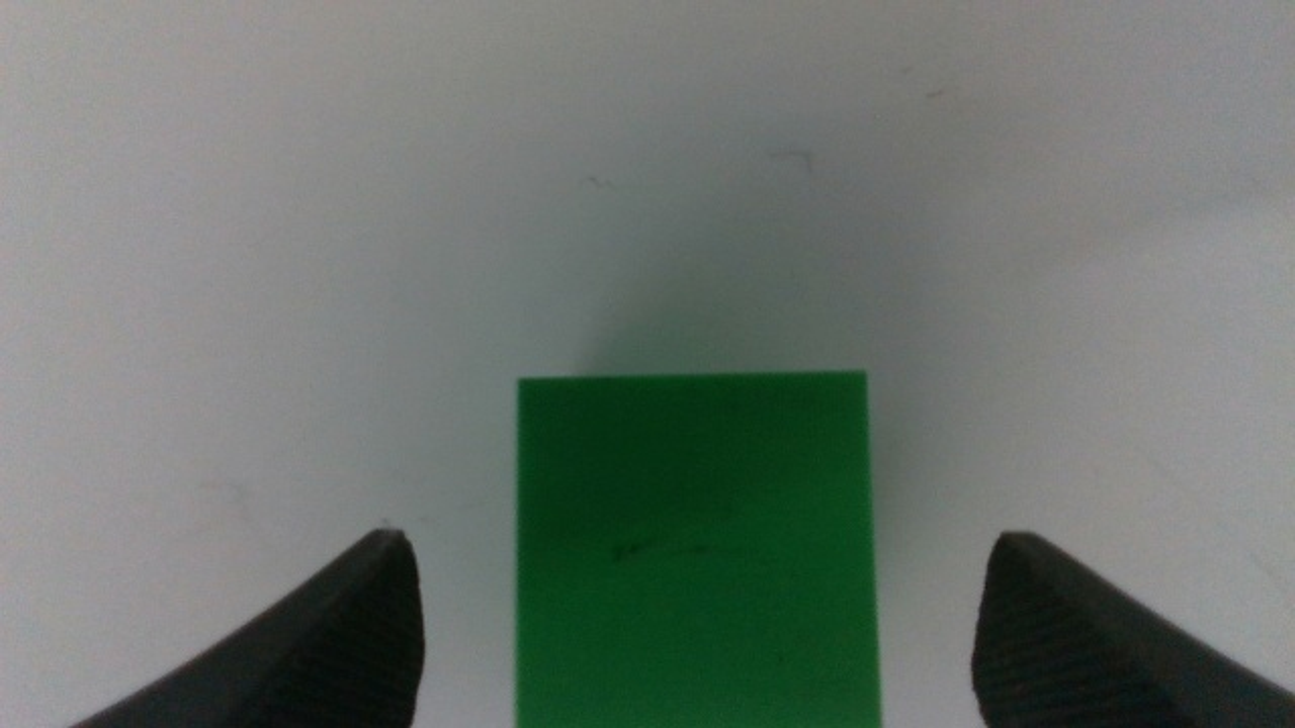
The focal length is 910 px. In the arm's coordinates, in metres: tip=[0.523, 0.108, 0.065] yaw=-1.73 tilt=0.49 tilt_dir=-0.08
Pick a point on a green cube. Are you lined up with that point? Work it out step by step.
Green cube: at (697, 547)
Going straight down, the gripper lands at: (697, 595)
Offset right in the picture ≈ 0.000 m
Offset up in the picture ≈ 0.007 m
Picture right, in the arm's axes = (cos(yaw), sin(yaw)) = (cos(-1.73), sin(-1.73)) = (-0.159, -0.987)
Picture up, in the arm's axes = (-sin(yaw), cos(yaw)) = (0.987, -0.159)
Move = offset right · picture right + offset up · picture up = 0.000 · (-0.159, -0.987) + 0.007 · (0.987, -0.159) = (0.007, -0.001) m
Goal = tip + move = (0.523, 0.108) + (0.007, -0.001) = (0.530, 0.107) m
Distance to move = √(0.007² + (-0.001)²) = 0.007 m
Lined up (within 0.02 m)? 0.007 < 0.02, so yes
